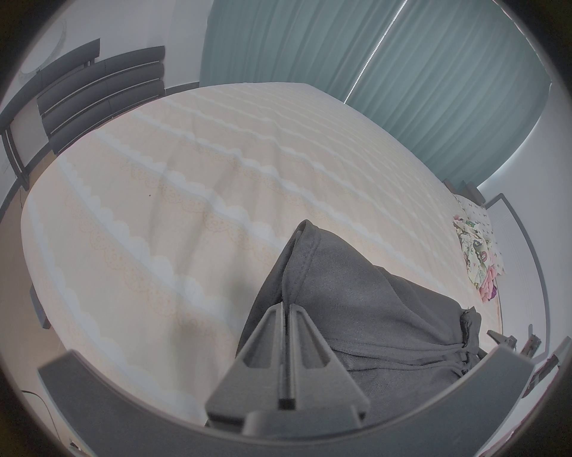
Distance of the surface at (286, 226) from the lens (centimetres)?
approximately 15.5 cm
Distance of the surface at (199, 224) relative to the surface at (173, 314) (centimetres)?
approximately 7.5 cm
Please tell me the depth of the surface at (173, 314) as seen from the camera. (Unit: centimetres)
approximately 8.5 cm
